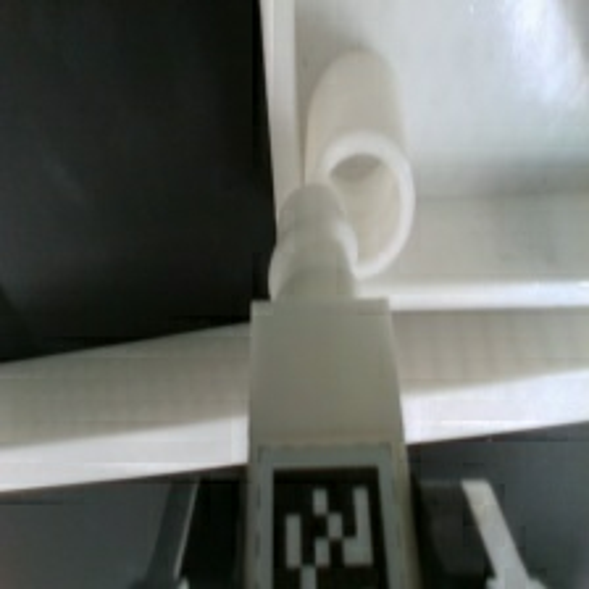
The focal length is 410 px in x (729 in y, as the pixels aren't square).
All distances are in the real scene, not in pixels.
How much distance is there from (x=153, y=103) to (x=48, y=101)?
1.49 inches

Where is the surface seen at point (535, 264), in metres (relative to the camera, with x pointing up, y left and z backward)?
(0.005, -0.080, -0.141)

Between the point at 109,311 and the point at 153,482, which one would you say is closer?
the point at 109,311

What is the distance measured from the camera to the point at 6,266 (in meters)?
0.18

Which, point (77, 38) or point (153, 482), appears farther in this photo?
point (153, 482)

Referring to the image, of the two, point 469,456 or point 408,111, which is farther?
point 469,456

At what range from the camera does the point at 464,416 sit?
17.0 centimetres

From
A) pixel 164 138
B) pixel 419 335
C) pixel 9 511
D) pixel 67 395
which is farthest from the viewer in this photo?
pixel 9 511

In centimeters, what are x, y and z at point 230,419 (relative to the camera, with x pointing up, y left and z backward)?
(-3.1, 3.0, -17.9)

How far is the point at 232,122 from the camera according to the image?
0.15 m

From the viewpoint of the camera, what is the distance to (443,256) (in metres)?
0.14

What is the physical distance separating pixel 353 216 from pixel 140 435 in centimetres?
11.0

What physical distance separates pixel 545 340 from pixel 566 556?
179 mm

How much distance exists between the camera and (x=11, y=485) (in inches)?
7.88

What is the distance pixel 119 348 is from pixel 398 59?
0.15m

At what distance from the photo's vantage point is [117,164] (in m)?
0.16

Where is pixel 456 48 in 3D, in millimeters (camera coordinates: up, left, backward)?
(43, -50, -133)

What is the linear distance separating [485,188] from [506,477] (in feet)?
0.44

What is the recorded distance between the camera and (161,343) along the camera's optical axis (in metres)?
0.20

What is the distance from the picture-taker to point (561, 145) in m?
0.15

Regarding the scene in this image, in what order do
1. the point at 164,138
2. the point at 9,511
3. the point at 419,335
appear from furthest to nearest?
the point at 9,511, the point at 419,335, the point at 164,138

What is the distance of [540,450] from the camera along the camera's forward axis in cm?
23.4

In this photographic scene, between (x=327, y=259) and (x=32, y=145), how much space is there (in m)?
0.13
